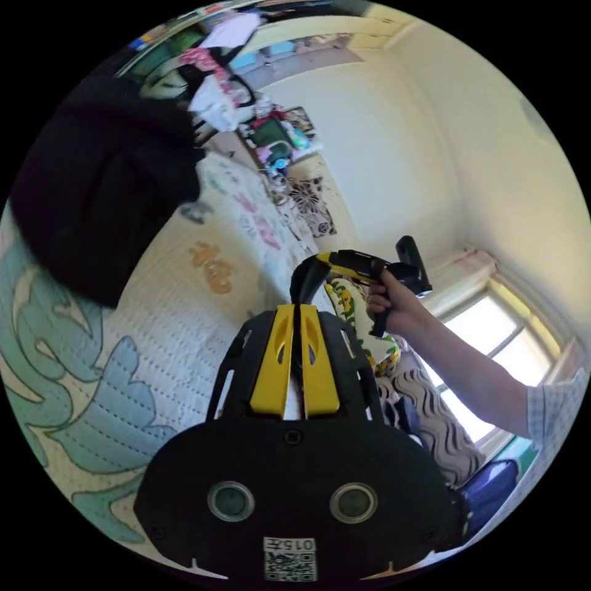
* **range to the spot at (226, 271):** 20.7 centimeters
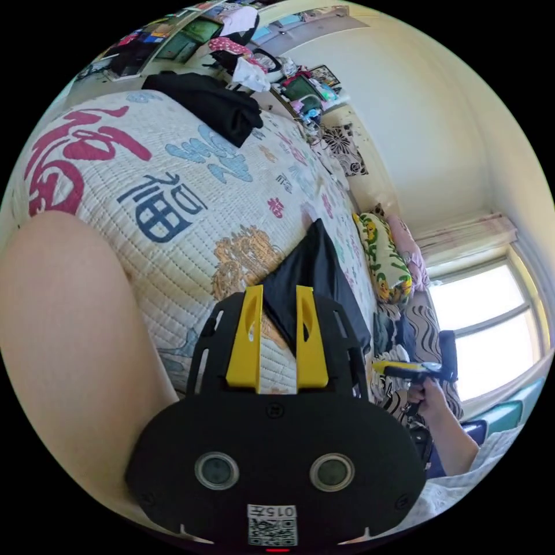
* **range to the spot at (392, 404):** 66.9 centimeters
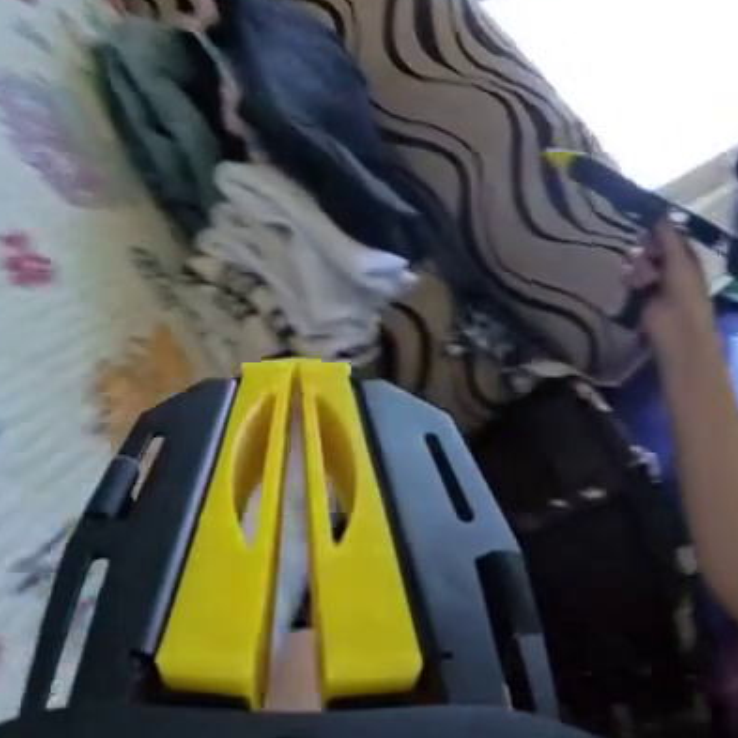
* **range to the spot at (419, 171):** 76.9 centimeters
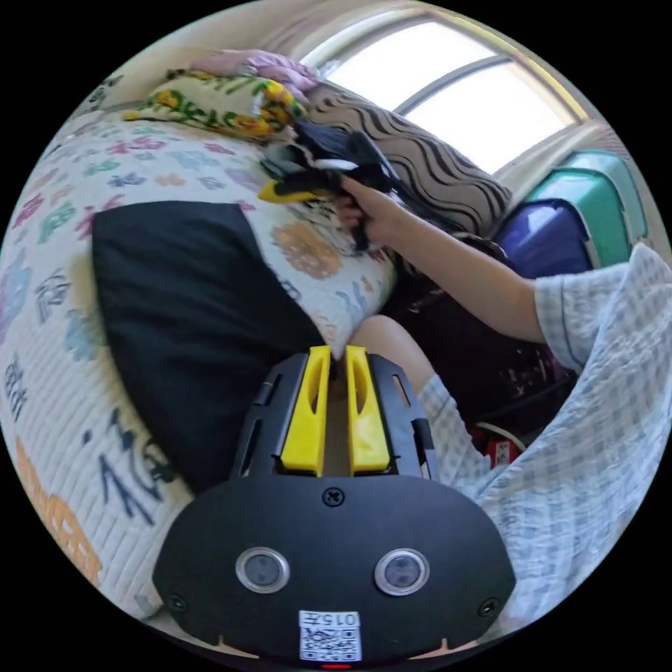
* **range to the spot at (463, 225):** 58.1 centimeters
